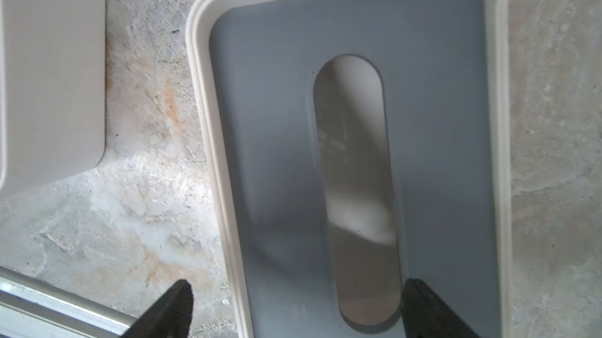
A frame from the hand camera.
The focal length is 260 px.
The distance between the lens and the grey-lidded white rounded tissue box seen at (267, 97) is 11.1 cm.
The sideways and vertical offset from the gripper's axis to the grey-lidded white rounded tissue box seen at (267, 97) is 1.4 cm left and 5.4 cm up.
